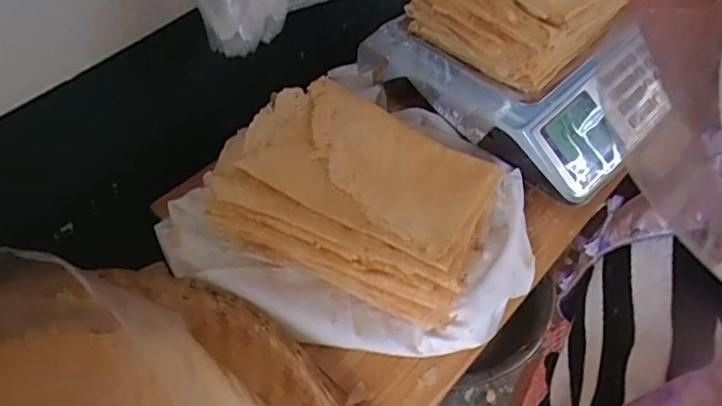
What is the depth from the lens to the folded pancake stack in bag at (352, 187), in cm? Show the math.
Edges: (227, 143), (477, 249)
Physical span across the line of sight ≈ 33.4 cm
Span in pixels = √((477 − 227)² + (249 − 143)²) = 272 px
Focal length ≈ 530 px
Distance = focal length × physical span / span in pixels = 530 × 33.4 / 272 = 65.1 cm
